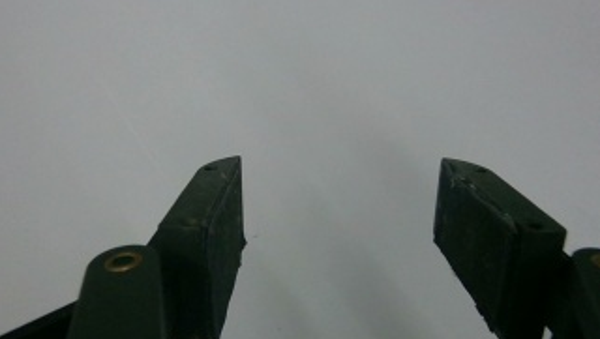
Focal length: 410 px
### How much distance separates the camera from point <405, 265>, in centimeters? Use a full sentence.
The image puts point <405, 265> at a depth of 18.9 cm.

### does point <591, 51> sit closer to the lens than point <276, 278> does
True or false?
false

### What's the z-distance of point <417, 311> from the camera, in centimeters? Use a full sentence.
From where the picture was taken, point <417, 311> is about 18.2 cm away.

### I need the actual distance from point <276, 278> to point <437, 103>, not the on-screen one. [centimeters] Use a full sentence.
The direct distance between point <276, 278> and point <437, 103> works out to 12.6 cm.

### Is point <437, 103> more distant from the camera than 30 cm? True or false?
false

### I want to know how far point <355, 281> is from the camera. [centimeters] Use a full sentence.
Point <355, 281> has a depth from the camera of 18.7 cm.

### Estimate depth: point <59, 218>. [centimeters] Use a full sentence.
Seen from the camera, point <59, 218> lies at a depth of 19.8 cm.

